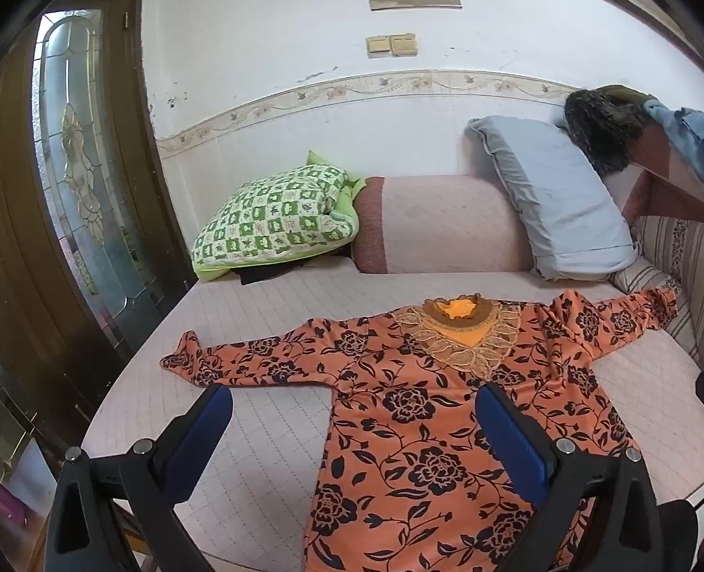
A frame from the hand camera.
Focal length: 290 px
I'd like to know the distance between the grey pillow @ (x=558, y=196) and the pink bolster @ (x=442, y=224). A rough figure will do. That's roughly 0.34 m.
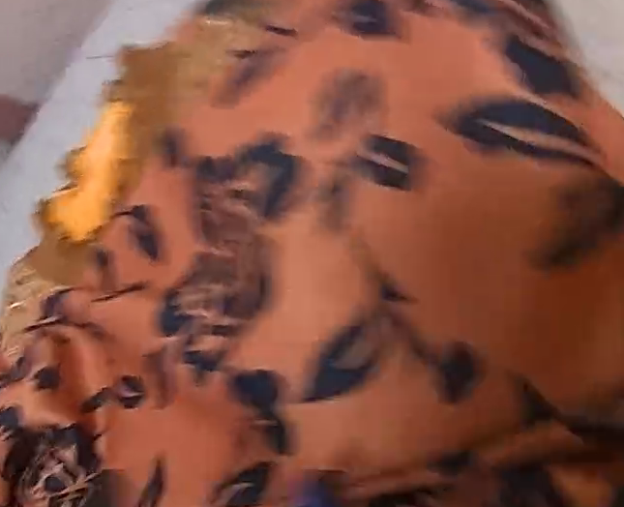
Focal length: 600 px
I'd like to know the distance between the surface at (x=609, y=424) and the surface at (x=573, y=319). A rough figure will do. That's roughly 0.02 m.
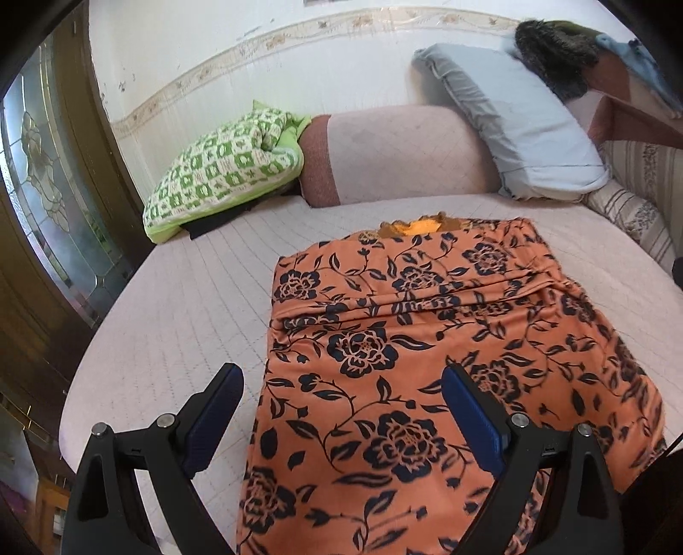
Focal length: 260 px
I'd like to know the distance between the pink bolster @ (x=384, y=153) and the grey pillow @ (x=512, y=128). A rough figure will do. That's roughly 0.32 m.
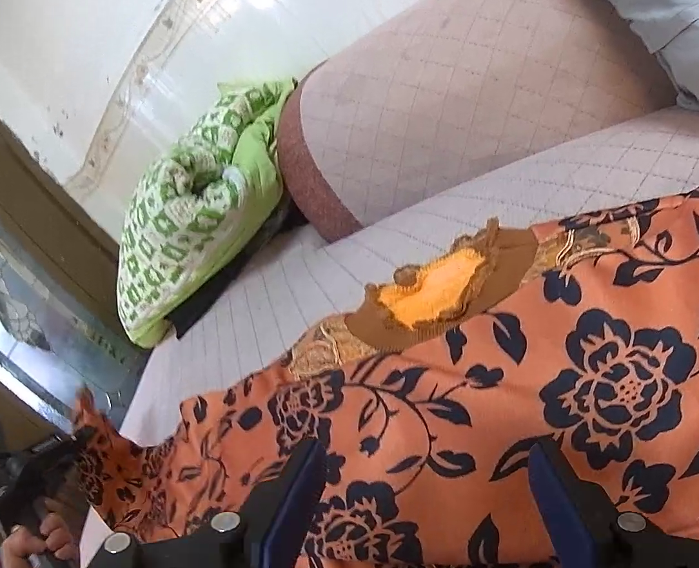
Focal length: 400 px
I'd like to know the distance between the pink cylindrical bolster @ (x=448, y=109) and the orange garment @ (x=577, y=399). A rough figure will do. That's roughly 0.35 m.
